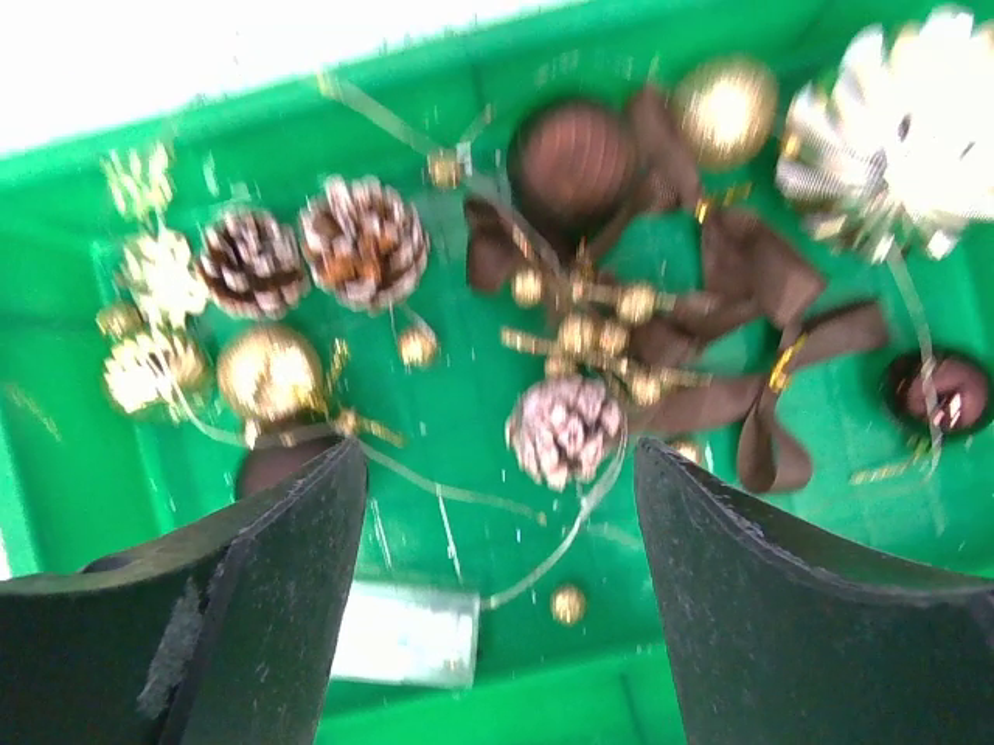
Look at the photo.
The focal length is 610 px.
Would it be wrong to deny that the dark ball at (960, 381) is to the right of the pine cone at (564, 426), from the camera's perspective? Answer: yes
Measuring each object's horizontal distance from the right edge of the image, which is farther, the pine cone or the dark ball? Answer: the pine cone
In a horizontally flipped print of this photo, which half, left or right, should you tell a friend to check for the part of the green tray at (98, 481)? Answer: right
